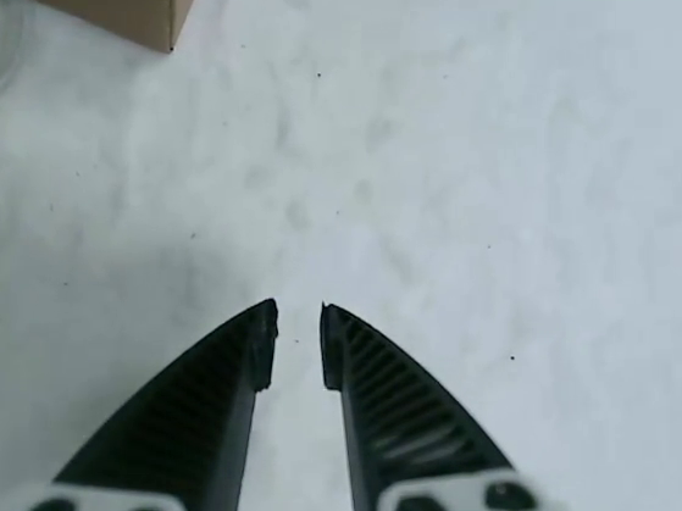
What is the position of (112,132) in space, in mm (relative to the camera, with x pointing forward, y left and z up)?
(168, 70, 38)

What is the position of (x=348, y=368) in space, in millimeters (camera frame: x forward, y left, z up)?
(115, -2, -24)

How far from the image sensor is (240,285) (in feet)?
0.56

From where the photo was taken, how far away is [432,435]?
0.10m

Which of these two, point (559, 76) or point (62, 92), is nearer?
point (62, 92)

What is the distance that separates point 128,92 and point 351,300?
97mm

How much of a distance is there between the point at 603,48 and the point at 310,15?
4.82 inches

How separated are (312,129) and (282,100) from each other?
14 mm

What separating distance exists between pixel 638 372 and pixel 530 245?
2.34 inches

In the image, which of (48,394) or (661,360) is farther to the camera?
(661,360)

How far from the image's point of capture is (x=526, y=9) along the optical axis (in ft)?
0.74

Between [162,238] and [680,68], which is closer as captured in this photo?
[162,238]

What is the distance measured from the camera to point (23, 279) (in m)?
0.15

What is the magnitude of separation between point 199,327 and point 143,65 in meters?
0.09

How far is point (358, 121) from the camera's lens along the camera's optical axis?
0.19 meters

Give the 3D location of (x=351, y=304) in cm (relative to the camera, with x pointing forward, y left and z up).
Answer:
(17.9, -0.4, -1.6)

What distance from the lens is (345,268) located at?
0.594ft

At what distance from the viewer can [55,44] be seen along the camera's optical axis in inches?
6.65

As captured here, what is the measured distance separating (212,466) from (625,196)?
192mm

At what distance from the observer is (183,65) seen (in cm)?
17.9

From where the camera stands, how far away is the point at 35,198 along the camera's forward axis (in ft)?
0.52
